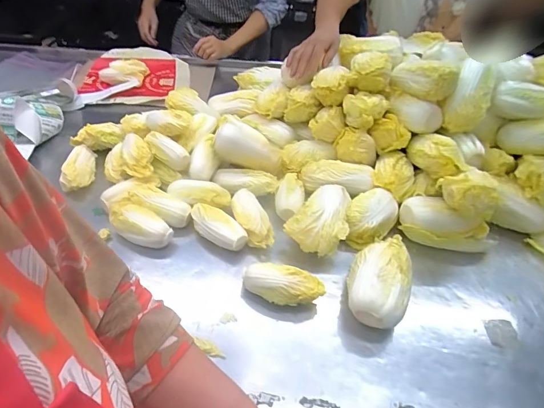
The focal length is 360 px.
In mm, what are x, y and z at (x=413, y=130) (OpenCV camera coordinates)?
(262, -139, 701)

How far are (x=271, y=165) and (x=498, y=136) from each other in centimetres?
43.1

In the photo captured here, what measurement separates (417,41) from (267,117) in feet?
1.26

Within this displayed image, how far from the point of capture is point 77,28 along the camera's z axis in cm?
165.0

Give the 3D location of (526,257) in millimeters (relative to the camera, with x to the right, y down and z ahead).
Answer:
(423, 89, 646)

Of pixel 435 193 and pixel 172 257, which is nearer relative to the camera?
pixel 172 257

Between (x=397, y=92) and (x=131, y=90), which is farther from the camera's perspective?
(x=131, y=90)

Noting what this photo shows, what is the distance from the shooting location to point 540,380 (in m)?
0.49

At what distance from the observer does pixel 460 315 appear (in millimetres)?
556

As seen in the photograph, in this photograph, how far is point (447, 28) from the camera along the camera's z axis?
104.3 cm

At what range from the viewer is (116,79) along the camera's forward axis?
0.98 meters

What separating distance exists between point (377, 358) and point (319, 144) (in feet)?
1.34

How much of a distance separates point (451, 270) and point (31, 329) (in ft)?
2.00

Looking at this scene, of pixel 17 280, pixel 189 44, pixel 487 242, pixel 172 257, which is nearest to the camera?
pixel 17 280

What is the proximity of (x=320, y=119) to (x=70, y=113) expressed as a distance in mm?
652

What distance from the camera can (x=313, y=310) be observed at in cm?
52.4

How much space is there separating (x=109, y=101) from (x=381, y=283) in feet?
2.64

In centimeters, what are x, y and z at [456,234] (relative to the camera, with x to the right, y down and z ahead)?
(30.9, 5.1, 63.9)

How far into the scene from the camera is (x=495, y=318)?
1.826 ft

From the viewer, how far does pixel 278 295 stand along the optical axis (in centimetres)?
50.6

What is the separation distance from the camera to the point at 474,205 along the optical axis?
581mm

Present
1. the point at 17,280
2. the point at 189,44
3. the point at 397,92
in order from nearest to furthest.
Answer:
the point at 17,280 < the point at 397,92 < the point at 189,44
